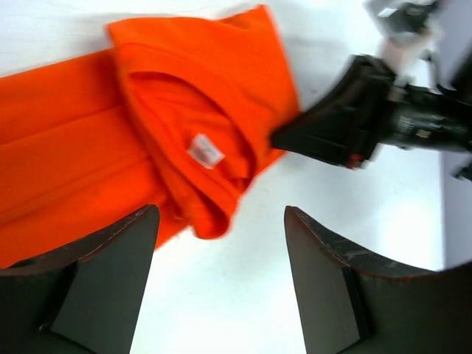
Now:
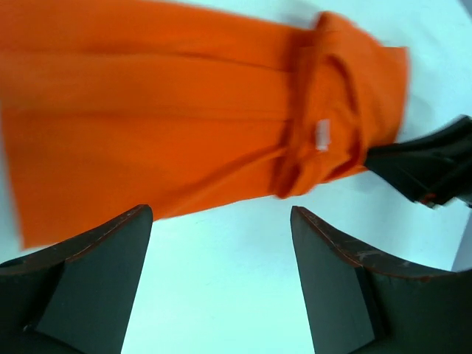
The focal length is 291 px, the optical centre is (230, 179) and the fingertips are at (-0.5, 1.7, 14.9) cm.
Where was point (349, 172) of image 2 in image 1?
[266, 164]
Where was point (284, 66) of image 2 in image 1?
[105, 103]
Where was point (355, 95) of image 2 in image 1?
[208, 96]
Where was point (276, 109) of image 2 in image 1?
[120, 156]
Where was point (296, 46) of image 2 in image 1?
[109, 72]
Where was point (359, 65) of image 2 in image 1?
[191, 62]
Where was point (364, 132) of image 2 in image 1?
[244, 127]
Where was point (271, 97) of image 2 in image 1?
[107, 145]
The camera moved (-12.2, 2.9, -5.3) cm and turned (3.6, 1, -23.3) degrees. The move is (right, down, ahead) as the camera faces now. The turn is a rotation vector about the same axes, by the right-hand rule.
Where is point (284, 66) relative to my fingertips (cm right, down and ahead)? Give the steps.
Same point in image 1: (105, 103)
Lens distortion: small
With the camera's turn undone = (105, 103) rotated by (-3.6, -1, 23.3) degrees = (138, 78)
Parallax in x = 138 - 284 = -146 px
Pixels from centre = 138 - 230 = -92 px
Depth = (focal length × move right - pixels from centre × move ahead) / parallax = (291 × (-12.2) - (-92) × (-5.3)) / (-146) = (-3550.2 - 487.6) / (-146) = -4037.8 / (-146) = 27.7 cm
Right of the camera ≈ 5.2 cm
Down from the camera ≈ -10.9 cm
Offset = (right, down, depth) - fingertips = (5.2, -10.9, 27.7) - (-0.5, 1.7, 14.9) = (5.7, -12.6, 12.8) cm
Would closing now pinch that exact spot? no
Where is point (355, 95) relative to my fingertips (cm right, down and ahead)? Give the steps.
Same point in image 1: (208, 96)
Lens distortion: small
With the camera's turn undone = (208, 96) rotated by (-3.6, -1, 23.3) degrees = (234, 112)
Parallax in x = 234 - 355 = -121 px
Pixels from centre = 234 - 230 = 4 px
Depth = (focal length × move right - pixels from centre × move ahead) / parallax = (291 × (-12.2) - 4 × (-5.3)) / (-121) = (-3550.2 - (-21.2)) / (-121) = -3529 / (-121) = 29.2 cm
Right of the camera ≈ 12.7 cm
Down from the camera ≈ -8.6 cm
Offset = (right, down, depth) - fingertips = (12.7, -8.6, 29.2) - (-0.5, 1.7, 14.9) = (13.2, -10.3, 14.3) cm
Would closing now pinch that exact spot? no
